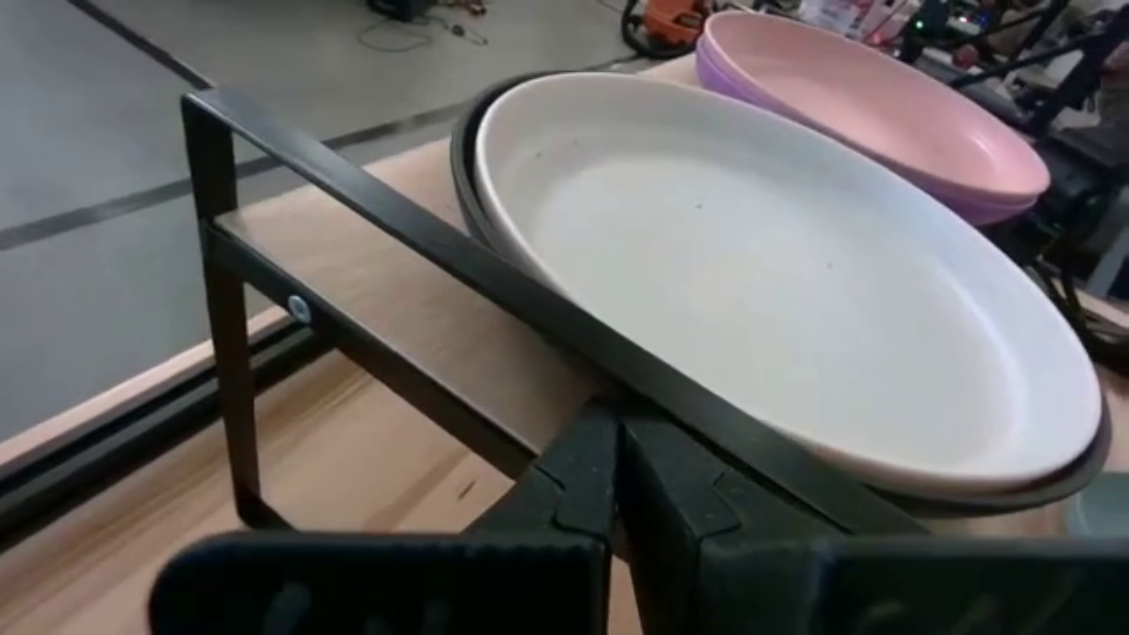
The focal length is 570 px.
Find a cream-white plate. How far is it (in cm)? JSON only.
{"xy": [724, 231], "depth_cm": 20.3}
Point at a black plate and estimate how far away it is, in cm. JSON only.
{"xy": [939, 505], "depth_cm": 12.4}
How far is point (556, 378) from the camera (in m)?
0.122
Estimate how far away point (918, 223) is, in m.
0.224
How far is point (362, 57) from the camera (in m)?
2.815
